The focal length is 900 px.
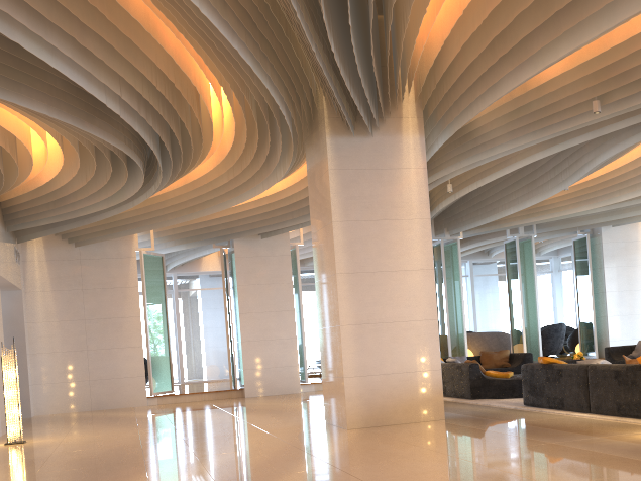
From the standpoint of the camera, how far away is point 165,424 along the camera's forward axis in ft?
45.1

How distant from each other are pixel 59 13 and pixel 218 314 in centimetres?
2055

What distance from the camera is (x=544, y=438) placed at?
8.16 m

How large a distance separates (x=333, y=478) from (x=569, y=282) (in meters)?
24.1

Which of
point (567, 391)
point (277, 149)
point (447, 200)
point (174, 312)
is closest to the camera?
point (567, 391)

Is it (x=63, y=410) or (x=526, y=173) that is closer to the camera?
(x=526, y=173)

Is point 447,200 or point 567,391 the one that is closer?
point 567,391

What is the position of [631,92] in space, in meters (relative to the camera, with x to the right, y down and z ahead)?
(3.48, -1.66, 9.99)

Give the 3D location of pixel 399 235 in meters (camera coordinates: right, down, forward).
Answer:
(0.97, -0.06, 11.02)

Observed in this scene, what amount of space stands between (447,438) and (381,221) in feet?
10.3

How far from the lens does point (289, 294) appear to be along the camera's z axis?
66.8 feet

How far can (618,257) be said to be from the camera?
22.3m

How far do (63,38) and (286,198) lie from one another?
9711 mm

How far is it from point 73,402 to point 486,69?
13.4m

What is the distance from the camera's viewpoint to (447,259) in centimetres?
2232

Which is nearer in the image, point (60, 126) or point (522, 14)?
point (522, 14)

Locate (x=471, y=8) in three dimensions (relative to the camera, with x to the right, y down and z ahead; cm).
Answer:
(142, -214, 854)

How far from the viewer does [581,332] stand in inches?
905

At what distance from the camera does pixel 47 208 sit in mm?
15997

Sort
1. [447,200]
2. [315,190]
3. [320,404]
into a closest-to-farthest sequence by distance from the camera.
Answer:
[315,190]
[320,404]
[447,200]

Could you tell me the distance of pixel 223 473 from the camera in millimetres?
7589

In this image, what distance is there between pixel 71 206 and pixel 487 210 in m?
8.53

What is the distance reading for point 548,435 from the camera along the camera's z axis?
330 inches
